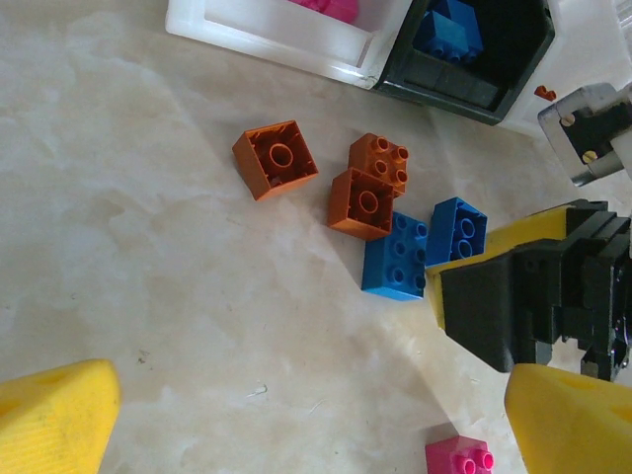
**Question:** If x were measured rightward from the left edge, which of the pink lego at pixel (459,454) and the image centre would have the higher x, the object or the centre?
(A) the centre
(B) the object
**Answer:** (B) the object

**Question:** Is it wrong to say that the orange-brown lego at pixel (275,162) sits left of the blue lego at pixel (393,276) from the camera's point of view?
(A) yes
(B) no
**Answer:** (B) no

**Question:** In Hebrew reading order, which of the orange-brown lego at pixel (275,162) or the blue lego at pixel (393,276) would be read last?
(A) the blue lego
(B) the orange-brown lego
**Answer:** (B) the orange-brown lego

